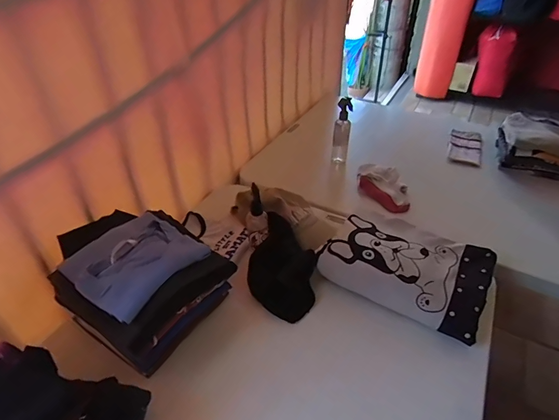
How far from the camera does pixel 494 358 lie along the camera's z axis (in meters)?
1.438

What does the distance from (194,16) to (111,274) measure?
0.582m

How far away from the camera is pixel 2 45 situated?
1.641 ft

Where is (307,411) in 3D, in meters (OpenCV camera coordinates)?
(0.057, 0.420, 0.774)

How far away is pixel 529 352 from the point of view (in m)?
1.432

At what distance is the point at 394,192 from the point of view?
1.039 m

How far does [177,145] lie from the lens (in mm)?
903

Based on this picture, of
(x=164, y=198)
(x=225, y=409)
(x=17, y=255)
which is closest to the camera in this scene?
(x=17, y=255)

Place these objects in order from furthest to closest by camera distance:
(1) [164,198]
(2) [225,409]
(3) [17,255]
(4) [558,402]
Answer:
(4) [558,402]
(1) [164,198]
(2) [225,409]
(3) [17,255]

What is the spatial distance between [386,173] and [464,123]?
21.49 inches

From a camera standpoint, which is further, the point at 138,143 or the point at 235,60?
the point at 235,60

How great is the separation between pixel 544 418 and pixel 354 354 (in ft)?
3.385

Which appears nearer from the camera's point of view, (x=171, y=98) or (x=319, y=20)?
(x=171, y=98)

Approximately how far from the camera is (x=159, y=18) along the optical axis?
2.412 feet

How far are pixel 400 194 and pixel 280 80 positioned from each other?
23.29 inches

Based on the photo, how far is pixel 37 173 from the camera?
612 mm

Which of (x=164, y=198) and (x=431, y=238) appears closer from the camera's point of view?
(x=431, y=238)

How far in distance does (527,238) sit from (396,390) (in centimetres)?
79.2

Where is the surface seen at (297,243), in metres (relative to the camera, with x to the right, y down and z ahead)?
(0.041, 0.074, 0.832)

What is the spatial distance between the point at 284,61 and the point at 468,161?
2.285ft

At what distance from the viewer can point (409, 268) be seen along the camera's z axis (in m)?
0.729

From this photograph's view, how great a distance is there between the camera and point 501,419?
1.301 metres

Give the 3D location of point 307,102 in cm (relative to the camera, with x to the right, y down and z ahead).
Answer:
(11.3, -43.9, 151.9)
